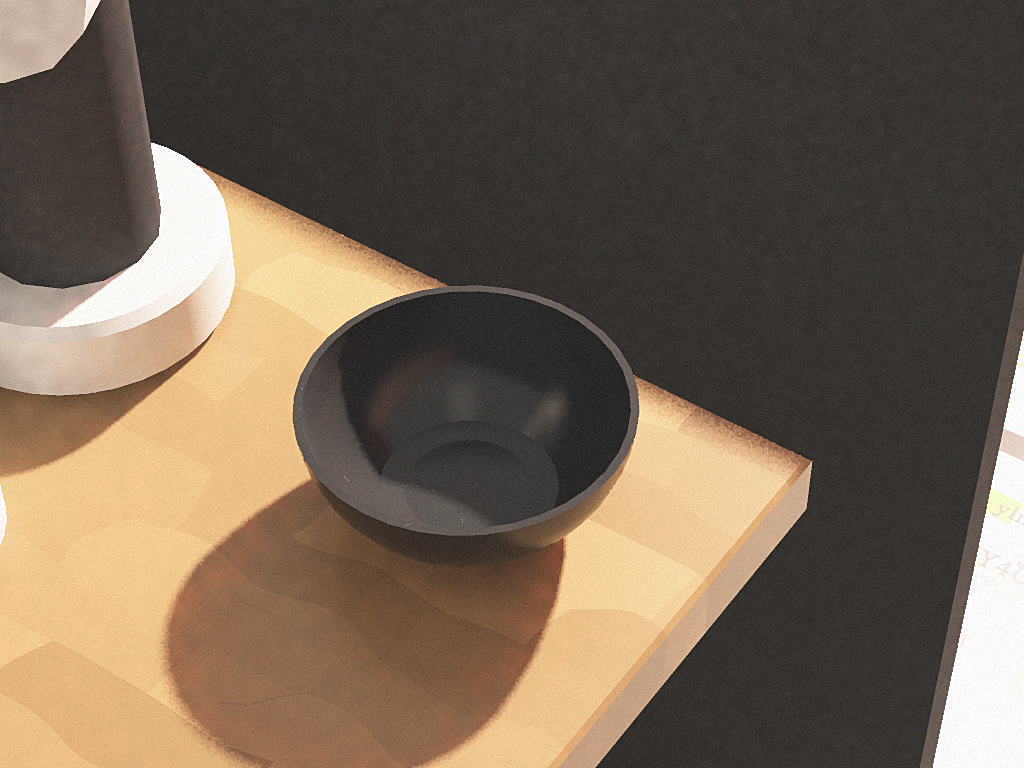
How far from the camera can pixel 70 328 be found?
0.827 m

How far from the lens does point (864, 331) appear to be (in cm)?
99.6

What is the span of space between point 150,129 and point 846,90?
0.454 m

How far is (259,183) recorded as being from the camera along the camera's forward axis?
120.1 centimetres

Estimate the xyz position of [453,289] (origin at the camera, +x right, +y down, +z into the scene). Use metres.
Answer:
(-0.021, -0.034, 0.822)

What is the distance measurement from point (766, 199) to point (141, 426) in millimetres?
299

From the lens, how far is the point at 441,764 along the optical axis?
734 millimetres

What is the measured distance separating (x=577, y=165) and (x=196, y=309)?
25.1cm

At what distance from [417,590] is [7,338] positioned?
0.587 ft

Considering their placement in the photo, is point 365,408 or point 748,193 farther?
point 748,193

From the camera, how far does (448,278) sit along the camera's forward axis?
45.40 inches

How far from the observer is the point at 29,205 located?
2.669 feet

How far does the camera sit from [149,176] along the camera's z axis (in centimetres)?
84.0

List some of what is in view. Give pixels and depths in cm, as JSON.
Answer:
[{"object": "bowl", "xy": [466, 423], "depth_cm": 83.3}]

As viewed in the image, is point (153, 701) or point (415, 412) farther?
point (415, 412)

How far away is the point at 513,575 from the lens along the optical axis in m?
0.789

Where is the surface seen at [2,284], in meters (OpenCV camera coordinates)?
(-0.187, -0.037, 0.843)

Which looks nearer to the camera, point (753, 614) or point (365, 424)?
point (365, 424)
